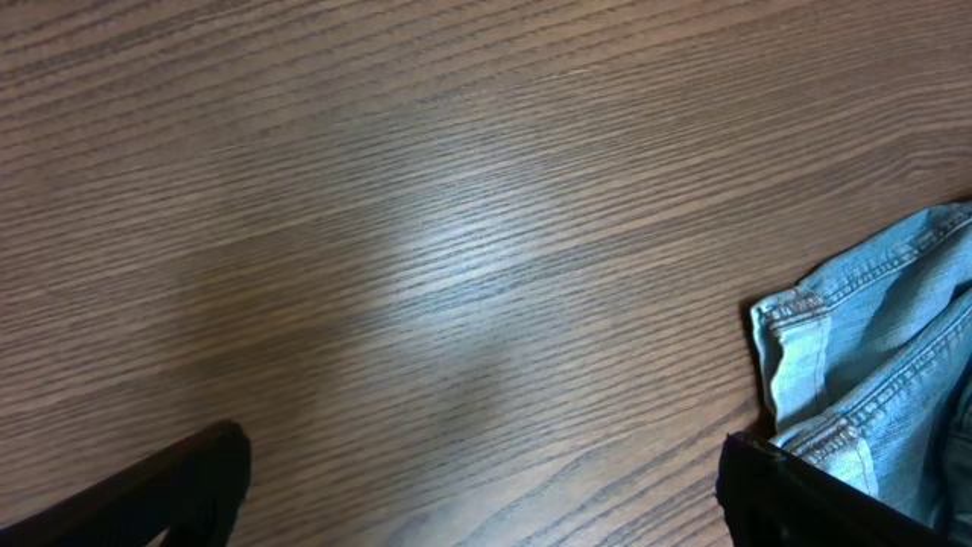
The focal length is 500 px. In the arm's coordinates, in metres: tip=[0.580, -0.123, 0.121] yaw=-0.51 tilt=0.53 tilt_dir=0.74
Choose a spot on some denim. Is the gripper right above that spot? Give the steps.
Denim: at (861, 335)
Going straight down, the gripper lands at: (431, 363)
Offset right in the image ≈ 0.223 m
Offset up in the image ≈ 0.013 m
Image right, in the arm's axes = (cos(yaw), sin(yaw)) = (cos(-0.51), sin(-0.51)) = (0.873, -0.488)
Image up, in the arm's axes = (-sin(yaw), cos(yaw)) = (0.488, 0.873)
Move = offset right * image right + offset up * image up = 0.223 * (0.873, -0.488) + 0.013 * (0.488, 0.873) = (0.201, -0.097) m
New position = tip + move = (0.580, -0.123) + (0.201, -0.097) = (0.781, -0.220) m
Length of the move = sqrt(0.201^2 + (-0.097)^2) = 0.223 m
Lined up (within 0.02 m)? 0.223 >= 0.02, so no
